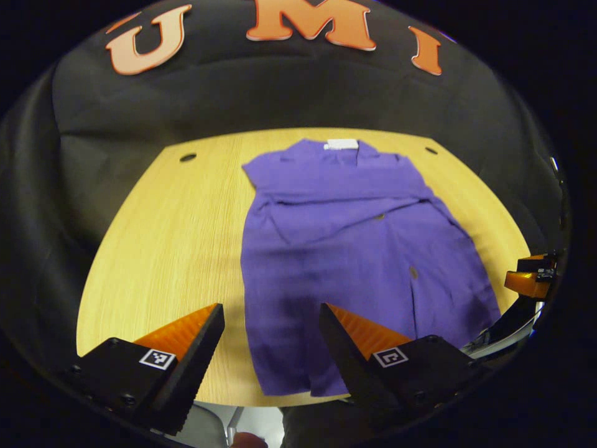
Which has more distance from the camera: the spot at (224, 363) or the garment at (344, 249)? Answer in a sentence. It's the garment at (344, 249).
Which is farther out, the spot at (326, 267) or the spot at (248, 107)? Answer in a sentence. That's the spot at (248, 107).
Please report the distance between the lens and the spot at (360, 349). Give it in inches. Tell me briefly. Depth: 3.0 in.
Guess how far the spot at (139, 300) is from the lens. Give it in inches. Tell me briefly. Somewhere near 7.9 in.
